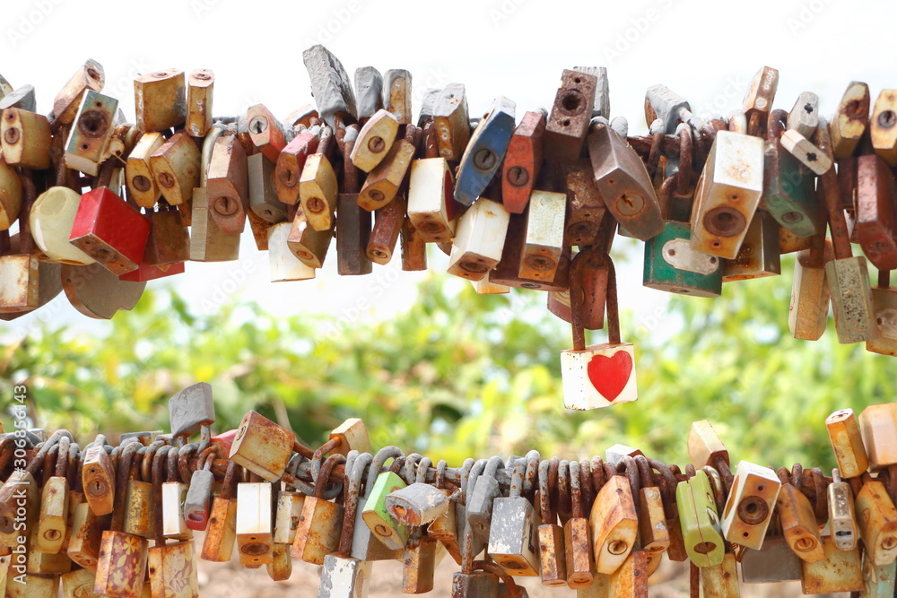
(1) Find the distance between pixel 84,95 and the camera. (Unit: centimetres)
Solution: 65.6
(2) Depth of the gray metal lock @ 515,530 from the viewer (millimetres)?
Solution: 655
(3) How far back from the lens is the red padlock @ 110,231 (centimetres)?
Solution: 66.3
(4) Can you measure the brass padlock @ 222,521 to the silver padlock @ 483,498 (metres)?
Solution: 0.152
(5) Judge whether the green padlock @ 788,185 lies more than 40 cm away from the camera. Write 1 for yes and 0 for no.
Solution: 1
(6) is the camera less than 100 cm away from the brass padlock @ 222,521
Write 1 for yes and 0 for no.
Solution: 1
